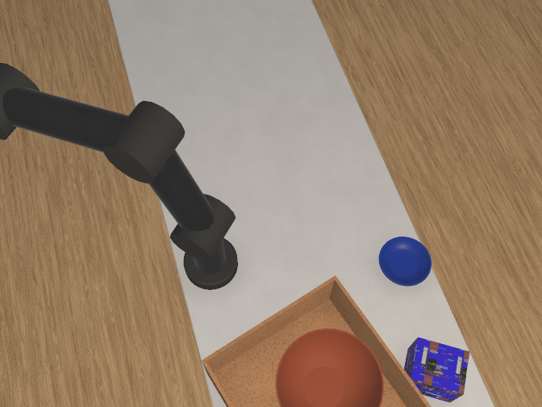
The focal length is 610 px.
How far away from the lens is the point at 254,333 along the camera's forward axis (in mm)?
1164

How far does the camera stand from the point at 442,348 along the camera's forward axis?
45.52 inches

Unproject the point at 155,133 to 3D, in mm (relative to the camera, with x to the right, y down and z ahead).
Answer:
(-173, -104, 924)

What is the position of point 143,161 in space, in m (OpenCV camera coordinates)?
(-0.188, -0.061, 0.910)

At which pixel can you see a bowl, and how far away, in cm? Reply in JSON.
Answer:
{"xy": [405, 261], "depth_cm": 133.3}

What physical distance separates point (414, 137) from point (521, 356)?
91.8 centimetres

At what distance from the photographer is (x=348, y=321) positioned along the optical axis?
1258 millimetres

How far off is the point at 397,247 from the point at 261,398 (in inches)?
17.05

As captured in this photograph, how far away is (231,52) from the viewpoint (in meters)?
1.592

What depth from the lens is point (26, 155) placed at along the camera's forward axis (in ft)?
7.866

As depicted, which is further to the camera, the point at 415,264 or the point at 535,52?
the point at 535,52

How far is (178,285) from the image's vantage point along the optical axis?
7.107 ft

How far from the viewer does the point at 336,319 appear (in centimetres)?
127.5

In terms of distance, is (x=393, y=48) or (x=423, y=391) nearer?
(x=423, y=391)

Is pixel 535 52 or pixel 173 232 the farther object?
pixel 535 52

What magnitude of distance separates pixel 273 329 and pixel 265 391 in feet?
0.397

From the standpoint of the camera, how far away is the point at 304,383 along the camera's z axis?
1.147m

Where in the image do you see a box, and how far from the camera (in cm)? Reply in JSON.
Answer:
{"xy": [437, 369], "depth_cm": 113.9}

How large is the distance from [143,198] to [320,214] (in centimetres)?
110.5
